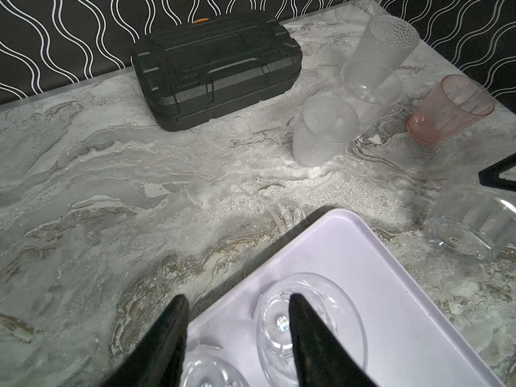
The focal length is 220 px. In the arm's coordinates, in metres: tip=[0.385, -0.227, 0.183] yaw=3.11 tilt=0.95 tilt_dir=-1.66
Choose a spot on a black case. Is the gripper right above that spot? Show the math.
Black case: pixel (212, 66)
Going straight down, the gripper lands at: (228, 304)
Error right in the image: about -0.033 m
Error up in the image: about 0.274 m
Image right, in the arm's axes = (cos(yaw), sin(yaw)) = (cos(3.11), sin(3.11)) = (-1.000, 0.032)
Image up, in the arm's axes = (-sin(yaw), cos(yaw)) = (-0.032, -1.000)
Move = error right * image right + error up * image up = -0.033 * (-1.000, 0.032) + 0.274 * (-0.032, -1.000) = (0.024, -0.275) m
Target = tip + move = (0.385, -0.227) + (0.024, -0.275) = (0.409, -0.502) m
Length of the move = sqrt(0.024^2 + (-0.275)^2) = 0.276 m
Lined up (within 0.02 m)? 0.276 >= 0.02, so no
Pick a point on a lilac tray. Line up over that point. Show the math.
Lilac tray: pixel (420, 353)
Going straight down, the gripper lands at: (228, 304)
Error right in the image: about 0.212 m
Error up in the image: about -0.045 m
Image right, in the arm's axes = (cos(yaw), sin(yaw)) = (cos(3.11), sin(3.11)) = (-1.000, 0.032)
Image up, in the arm's axes = (-sin(yaw), cos(yaw)) = (-0.032, -1.000)
Move = error right * image right + error up * image up = 0.212 * (-1.000, 0.032) + (-0.045) * (-0.032, -1.000) = (-0.211, 0.052) m
Target = tip + move = (0.385, -0.227) + (-0.211, 0.052) = (0.174, -0.175) m
Length of the move = sqrt((-0.211)^2 + 0.052^2) = 0.217 m
Already lined up (within 0.02 m)? 0.217 >= 0.02, so no
